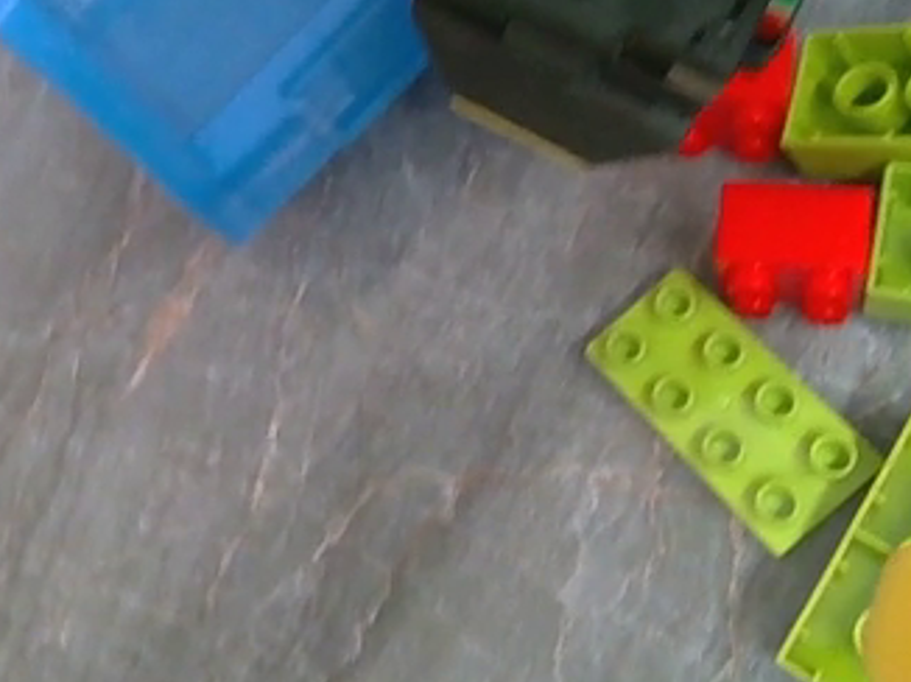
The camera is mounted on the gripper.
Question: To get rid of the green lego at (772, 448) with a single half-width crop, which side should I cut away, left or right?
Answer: right

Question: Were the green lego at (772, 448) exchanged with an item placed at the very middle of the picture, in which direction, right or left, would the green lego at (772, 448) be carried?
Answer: left

